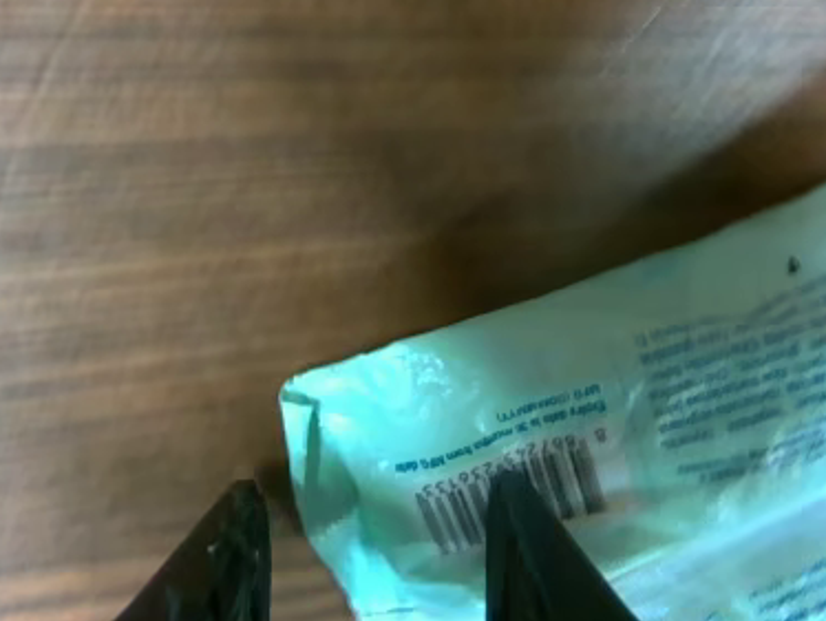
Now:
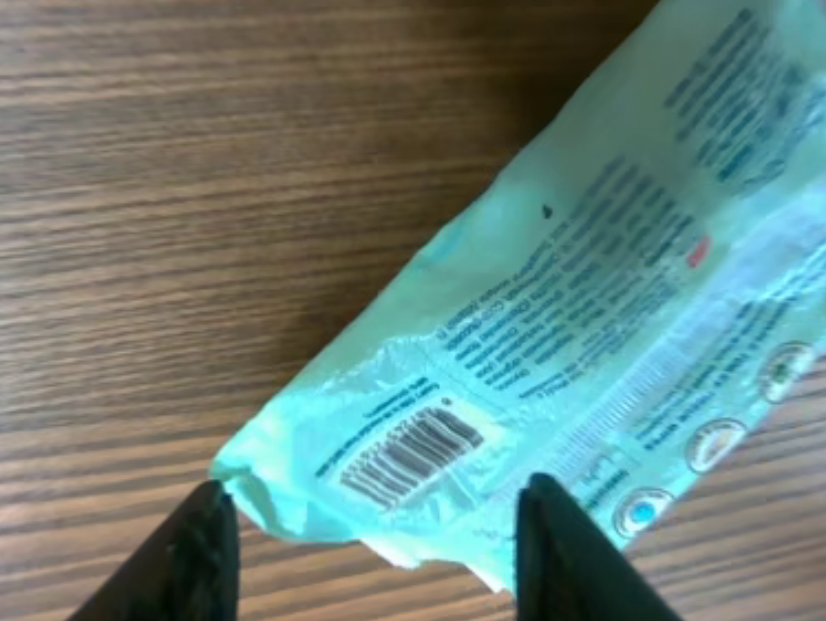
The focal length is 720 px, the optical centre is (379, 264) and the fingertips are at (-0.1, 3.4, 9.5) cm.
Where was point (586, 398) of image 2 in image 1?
[744, 512]
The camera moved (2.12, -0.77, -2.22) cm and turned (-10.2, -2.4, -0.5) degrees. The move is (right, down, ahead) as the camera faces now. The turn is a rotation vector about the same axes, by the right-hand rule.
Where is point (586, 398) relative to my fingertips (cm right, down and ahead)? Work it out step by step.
Match in image 1: (744, 512)
Lens distortion: small
With the camera's turn undone = (744, 512) rotated by (10.2, 2.4, 0.5) degrees = (764, 382)
Shift in x = 764 - 586 = 178 px
Pixels from centre = 764 - 379 = 385 px
Depth = (focal length * move right - pixels from centre * move ahead) / shift = (720 * 2.12 - 385 * (-2.22)) / 178 = (1526.4 - (-854.7)) / 178 = 2381.1 / 178 = 13.4 cm
Right of the camera = (x - centre x) * depth / focal length = (586 - 379) * 13.4 / 720 = 3.9 cm
Down from the camera = (y - centre y) * depth / focal length = (398 - 264) * 13.4 / 720 = 2.5 cm
From the fingertips = (right, down, depth) - fingertips = (3.9, 2.5, 13.4) - (-0.1, 3.4, 9.5) = (4.0, -0.9, 3.9) cm
Between the fingers? no
